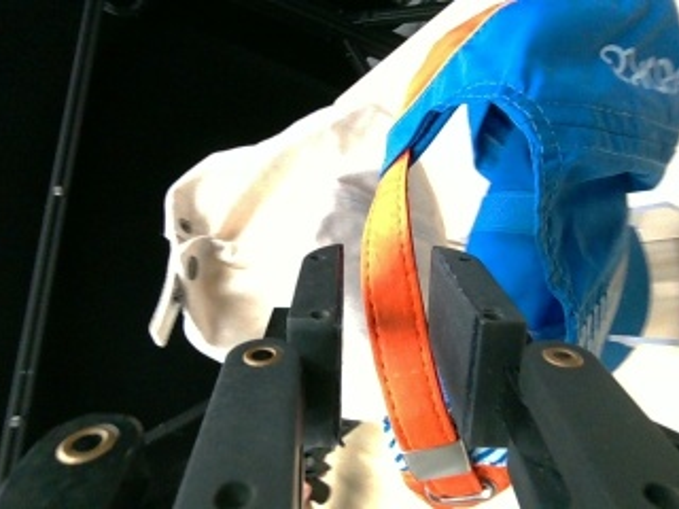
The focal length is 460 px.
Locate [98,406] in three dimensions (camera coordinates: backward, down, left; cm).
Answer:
(-114.9, 37.8, 60.0)

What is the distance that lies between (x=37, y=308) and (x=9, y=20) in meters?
0.704

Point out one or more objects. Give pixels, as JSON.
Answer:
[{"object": "orange strap", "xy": [397, 319]}]

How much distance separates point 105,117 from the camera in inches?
47.62

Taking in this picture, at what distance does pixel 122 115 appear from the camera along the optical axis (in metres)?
1.232

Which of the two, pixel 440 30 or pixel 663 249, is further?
pixel 440 30

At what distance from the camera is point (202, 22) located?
138.7 centimetres

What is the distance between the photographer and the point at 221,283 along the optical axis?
251 millimetres

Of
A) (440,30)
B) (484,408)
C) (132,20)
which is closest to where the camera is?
(484,408)

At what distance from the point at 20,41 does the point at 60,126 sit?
0.720 feet

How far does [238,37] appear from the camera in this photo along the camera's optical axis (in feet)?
4.744

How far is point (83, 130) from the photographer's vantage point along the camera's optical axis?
1177 millimetres

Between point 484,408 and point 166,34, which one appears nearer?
point 484,408

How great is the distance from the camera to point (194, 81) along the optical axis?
4.440ft

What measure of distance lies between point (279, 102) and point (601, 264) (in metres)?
1.462

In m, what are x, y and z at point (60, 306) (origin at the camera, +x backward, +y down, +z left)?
(-1.123, 0.126, 0.678)

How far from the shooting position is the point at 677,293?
0.259m

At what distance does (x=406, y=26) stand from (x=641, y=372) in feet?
5.201
